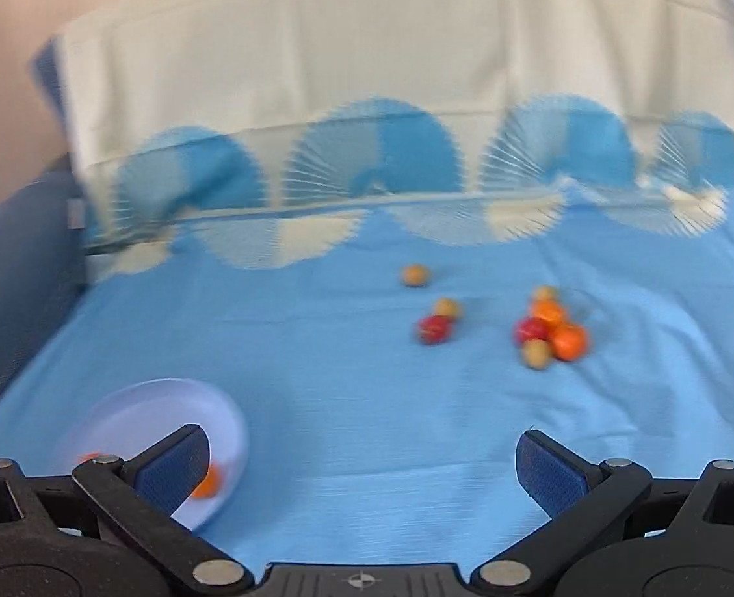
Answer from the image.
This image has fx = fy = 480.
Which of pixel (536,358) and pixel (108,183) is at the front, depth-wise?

Pixel (536,358) is nearer the lens.

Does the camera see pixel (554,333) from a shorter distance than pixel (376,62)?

Yes

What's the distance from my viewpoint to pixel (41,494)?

Somewhere near 2.8 inches.

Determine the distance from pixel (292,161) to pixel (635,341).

Just about 20.6 inches.

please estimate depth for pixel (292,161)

It's about 27.5 inches away.

